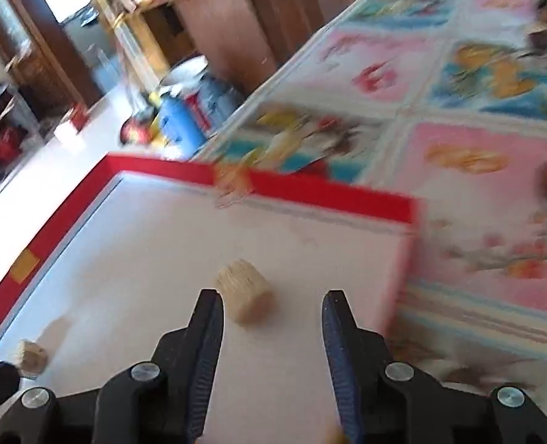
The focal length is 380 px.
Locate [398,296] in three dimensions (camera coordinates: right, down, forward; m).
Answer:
(0.061, 0.037, 0.174)

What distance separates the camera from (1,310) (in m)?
0.237

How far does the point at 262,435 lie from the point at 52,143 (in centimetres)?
363.6

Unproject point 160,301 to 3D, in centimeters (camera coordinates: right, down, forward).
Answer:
(-6.7, 4.8, 21.5)

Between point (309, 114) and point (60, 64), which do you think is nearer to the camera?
point (309, 114)

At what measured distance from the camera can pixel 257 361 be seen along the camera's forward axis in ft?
0.571

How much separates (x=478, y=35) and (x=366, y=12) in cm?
16.0

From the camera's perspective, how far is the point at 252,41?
1399 mm

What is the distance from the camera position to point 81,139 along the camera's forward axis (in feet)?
9.046

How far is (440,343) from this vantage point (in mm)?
154

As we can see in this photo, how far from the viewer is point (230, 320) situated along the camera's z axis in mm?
194

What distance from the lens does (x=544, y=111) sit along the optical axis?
0.217 metres

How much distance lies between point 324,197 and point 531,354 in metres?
0.139

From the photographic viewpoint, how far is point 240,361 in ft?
0.577

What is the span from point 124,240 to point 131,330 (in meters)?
0.080

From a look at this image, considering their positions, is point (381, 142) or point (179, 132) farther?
point (179, 132)

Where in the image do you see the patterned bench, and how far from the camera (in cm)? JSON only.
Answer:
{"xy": [490, 168], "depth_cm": 20.7}

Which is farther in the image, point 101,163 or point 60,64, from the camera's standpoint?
point 60,64
